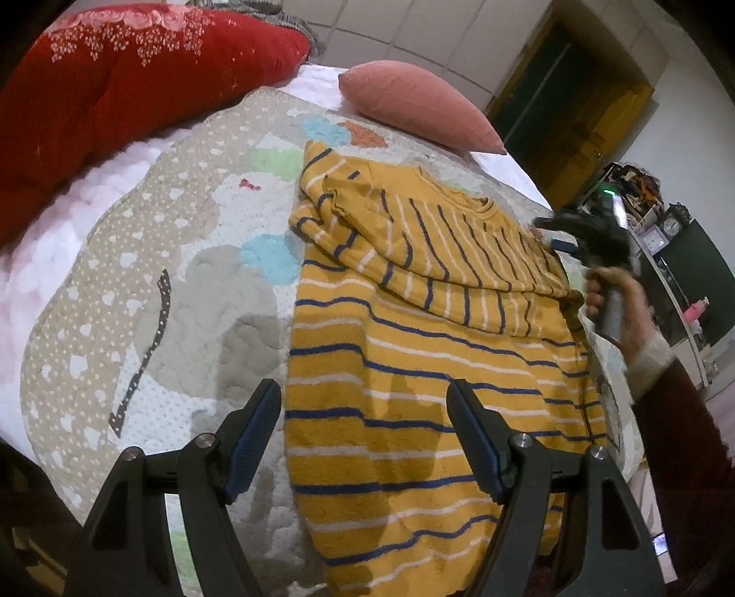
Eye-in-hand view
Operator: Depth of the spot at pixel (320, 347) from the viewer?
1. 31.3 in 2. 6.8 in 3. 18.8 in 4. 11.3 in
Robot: 2.
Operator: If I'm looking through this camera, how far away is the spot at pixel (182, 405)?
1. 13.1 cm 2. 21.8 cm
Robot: 1.
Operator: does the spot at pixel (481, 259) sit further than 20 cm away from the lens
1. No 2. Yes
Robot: 2.
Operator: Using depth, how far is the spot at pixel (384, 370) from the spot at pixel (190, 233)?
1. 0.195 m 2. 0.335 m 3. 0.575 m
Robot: 1.
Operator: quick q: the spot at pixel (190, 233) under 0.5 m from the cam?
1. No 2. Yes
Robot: 2.
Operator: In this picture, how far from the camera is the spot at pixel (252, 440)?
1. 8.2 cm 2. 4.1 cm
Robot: 1.
